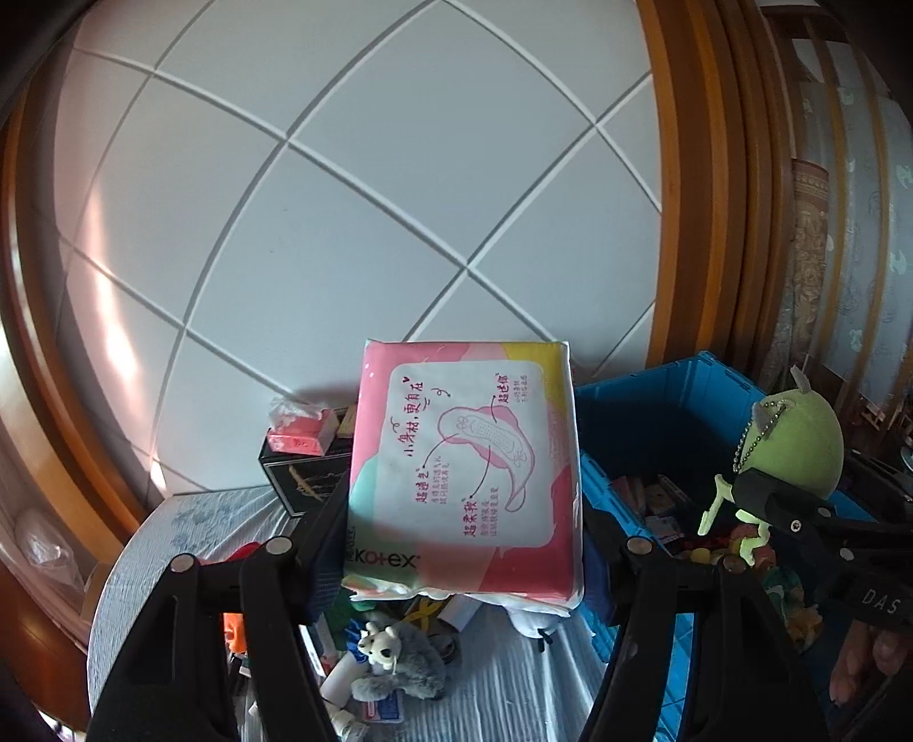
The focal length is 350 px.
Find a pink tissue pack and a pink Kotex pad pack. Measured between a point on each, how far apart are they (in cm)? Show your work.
Pink tissue pack: pixel (300, 428), depth ≈ 58.8 cm
Pink Kotex pad pack: pixel (465, 474), depth ≈ 9.2 cm
Difference across the image ≈ 28.8 cm
Depth difference = 58.8 − 9.2 = 49.6 cm
Total distance = √(difference across the image² + depth difference²) = √(28.8² + 49.6²) = 57.4 cm
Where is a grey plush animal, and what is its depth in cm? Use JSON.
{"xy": [400, 657], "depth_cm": 36.6}
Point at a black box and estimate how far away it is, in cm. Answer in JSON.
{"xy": [303, 480], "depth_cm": 63.3}
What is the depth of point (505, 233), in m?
0.630
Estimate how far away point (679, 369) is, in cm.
56.6
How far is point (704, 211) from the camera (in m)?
0.552
